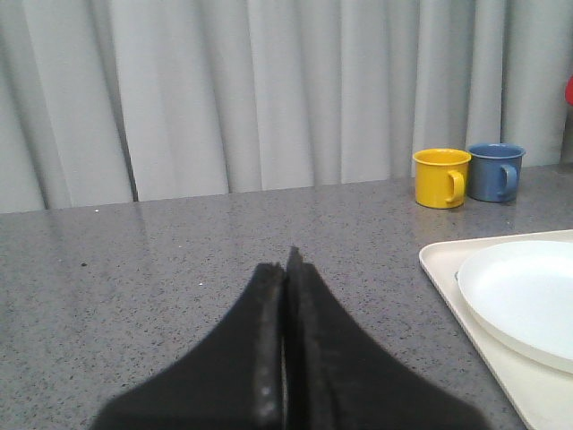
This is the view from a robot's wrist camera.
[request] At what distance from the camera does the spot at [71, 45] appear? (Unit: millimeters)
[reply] 653 millimetres.
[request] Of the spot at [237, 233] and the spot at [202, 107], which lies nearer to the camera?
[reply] The spot at [237, 233].
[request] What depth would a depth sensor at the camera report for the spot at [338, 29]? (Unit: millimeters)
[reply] 684 millimetres.
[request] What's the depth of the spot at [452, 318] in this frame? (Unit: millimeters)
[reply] 398 millimetres.
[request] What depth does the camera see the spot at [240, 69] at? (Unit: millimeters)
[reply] 698 millimetres.
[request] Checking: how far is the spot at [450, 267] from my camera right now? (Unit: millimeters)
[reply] 476 millimetres.
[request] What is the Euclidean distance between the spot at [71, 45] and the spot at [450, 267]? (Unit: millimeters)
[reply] 605 millimetres.
